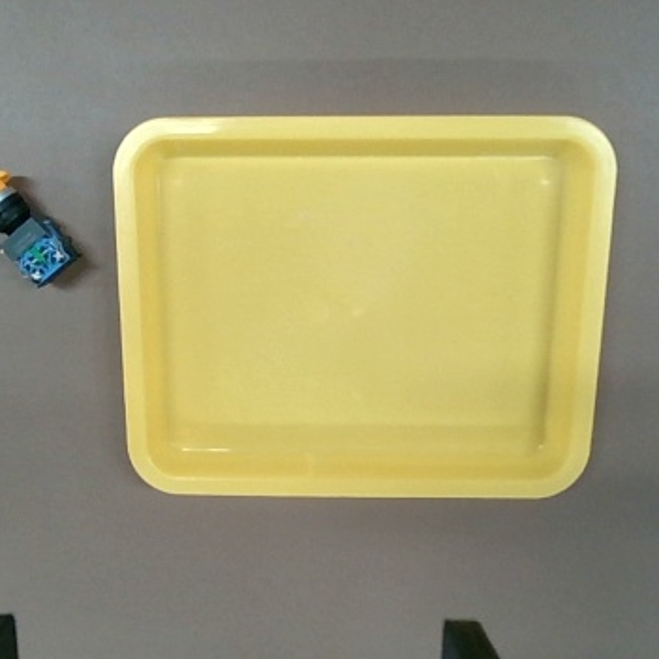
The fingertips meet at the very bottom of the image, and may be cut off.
1. Side of the tray located at (363,295) with respect to the end effector: left or right? Format: JSON
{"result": "right"}
2. Along the approach axis only, how far from the fingertips to the tray located at (363,295), in centimetres? Format: JSON
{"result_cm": 37.0}
3. how far is the tray located at (363,295) off the gripper line vertically in the hand cam
Answer in centimetres. Format: JSON Positive means up.
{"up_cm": 7.3}
